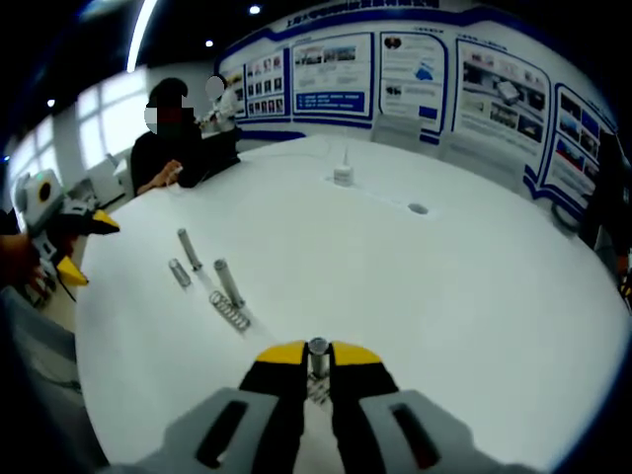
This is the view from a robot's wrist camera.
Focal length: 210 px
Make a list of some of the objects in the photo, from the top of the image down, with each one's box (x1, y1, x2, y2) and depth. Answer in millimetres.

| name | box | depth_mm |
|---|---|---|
| blue white poster | [246, 50, 285, 118] | 2444 |
| black laptop | [178, 133, 241, 188] | 517 |
| metal spring | [209, 290, 251, 332] | 184 |
| metal spring | [307, 373, 330, 407] | 133 |

